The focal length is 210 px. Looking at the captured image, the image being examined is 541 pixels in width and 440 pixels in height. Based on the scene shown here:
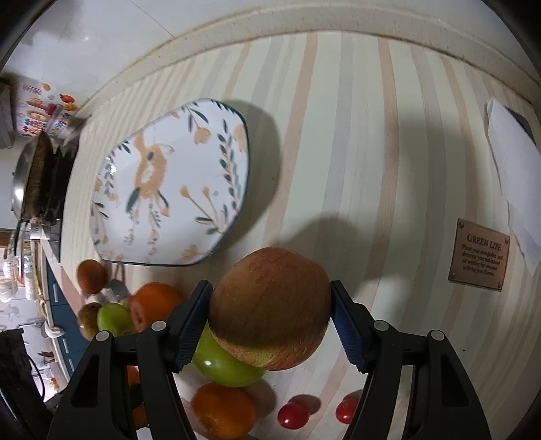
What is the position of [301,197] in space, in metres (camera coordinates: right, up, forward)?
(0.025, 0.025, 0.155)

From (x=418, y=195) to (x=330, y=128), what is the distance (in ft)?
0.283

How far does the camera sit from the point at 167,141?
0.652 feet

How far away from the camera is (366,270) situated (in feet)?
0.443

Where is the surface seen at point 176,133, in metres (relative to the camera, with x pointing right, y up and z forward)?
(-0.099, 0.103, 0.191)

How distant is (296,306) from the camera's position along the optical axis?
8.1 cm

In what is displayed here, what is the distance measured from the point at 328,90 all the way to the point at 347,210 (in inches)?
4.37

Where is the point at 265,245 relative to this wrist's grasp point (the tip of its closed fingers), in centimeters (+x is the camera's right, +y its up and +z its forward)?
(-0.4, 2.4, 3.3)

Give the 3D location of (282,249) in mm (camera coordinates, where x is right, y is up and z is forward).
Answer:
(7, -10, 104)

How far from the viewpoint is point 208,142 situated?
179mm

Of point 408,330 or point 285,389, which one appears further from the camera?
point 285,389

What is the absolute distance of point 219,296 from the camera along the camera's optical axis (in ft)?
0.297

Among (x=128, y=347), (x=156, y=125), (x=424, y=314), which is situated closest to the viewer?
(x=128, y=347)

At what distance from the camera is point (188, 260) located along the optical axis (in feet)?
0.511

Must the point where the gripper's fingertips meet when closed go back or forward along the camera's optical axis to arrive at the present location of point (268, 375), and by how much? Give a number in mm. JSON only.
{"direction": "forward", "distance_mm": 23}

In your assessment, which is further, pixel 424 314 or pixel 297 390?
pixel 297 390

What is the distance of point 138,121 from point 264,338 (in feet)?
1.122

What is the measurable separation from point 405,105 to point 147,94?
1.194ft

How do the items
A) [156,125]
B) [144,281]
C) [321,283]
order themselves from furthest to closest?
[144,281], [156,125], [321,283]

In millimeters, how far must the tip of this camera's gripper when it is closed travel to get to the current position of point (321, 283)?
44

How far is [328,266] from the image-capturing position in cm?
14.5

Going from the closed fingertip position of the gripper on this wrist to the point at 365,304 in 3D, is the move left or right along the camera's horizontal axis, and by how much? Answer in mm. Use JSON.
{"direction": "right", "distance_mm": 69}

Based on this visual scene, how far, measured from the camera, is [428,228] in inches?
4.72

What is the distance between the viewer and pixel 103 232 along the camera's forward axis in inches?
9.04

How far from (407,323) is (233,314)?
0.128 metres

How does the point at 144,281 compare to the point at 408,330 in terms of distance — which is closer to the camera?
the point at 408,330

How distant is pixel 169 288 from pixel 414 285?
0.202 meters
